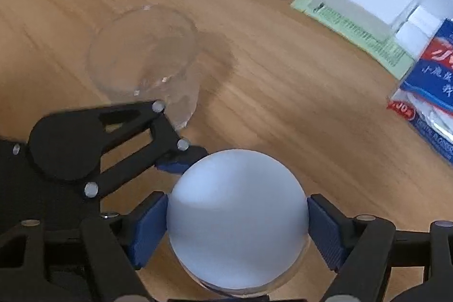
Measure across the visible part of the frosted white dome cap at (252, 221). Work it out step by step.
Real size ≈ 5.3 cm
Edge pixels: (166, 227), (309, 218)
Apparent size = √((309 - 166)² + (227 - 218)²) = 143 px
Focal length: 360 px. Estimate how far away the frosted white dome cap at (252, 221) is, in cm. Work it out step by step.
Distance = focal length × real size / apparent size = 360 × 5.3 / 143 = 13.3 cm
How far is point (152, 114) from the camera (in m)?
0.209
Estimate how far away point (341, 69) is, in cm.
33.4
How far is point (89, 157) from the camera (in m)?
0.179
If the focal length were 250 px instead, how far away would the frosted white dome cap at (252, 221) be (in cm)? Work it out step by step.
Distance = focal length × real size / apparent size = 250 × 5.3 / 143 = 9.3 cm
